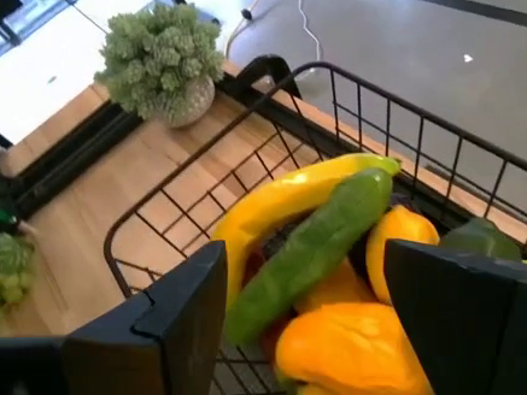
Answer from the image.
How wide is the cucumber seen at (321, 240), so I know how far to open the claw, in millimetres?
36 mm.
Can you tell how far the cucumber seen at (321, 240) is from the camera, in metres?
0.253 m.
